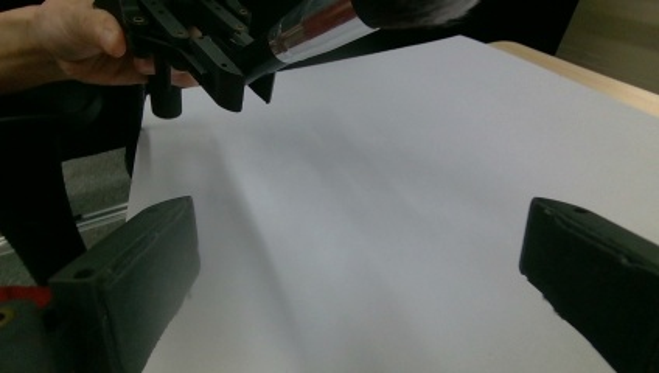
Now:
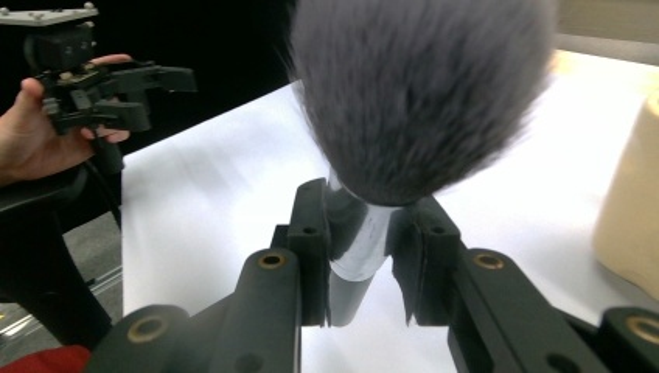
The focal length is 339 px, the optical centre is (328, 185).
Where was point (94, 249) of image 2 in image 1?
[86, 185]
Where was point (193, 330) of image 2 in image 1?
on the gripper
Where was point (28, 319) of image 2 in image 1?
[5, 239]
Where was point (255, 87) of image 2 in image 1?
hidden
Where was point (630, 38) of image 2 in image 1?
out of view
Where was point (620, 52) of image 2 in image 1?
out of view
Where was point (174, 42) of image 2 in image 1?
out of view
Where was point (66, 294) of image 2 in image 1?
[50, 228]
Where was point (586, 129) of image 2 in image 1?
out of view
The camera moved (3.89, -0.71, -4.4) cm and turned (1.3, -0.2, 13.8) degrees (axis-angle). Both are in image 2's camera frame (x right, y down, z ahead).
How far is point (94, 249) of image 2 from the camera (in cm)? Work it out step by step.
Match in image 1: (86, 185)
Lens distortion: small
With the camera's turn undone = (86, 185) rotated by (-1.3, 0.2, -13.8) degrees = (95, 250)
Shift in x = 95 − 94 = 1 px, too small to triangulate
Depth ≈ 140.9 cm
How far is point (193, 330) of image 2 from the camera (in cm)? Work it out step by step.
Match in image 1: it moves with the camera, so can't triangulate
Depth ≈ 5.9 cm
